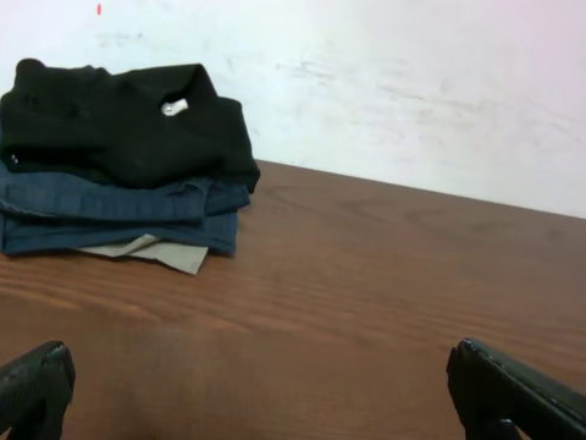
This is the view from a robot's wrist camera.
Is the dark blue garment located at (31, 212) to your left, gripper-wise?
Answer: Yes.
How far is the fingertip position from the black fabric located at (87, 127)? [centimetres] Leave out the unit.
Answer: 32.0
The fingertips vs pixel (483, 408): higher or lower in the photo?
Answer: Higher.
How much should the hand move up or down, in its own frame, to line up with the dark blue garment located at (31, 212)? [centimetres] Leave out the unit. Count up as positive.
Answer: -5.7
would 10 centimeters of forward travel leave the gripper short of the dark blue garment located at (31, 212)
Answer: Yes.
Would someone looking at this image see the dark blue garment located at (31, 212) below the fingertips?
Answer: No.
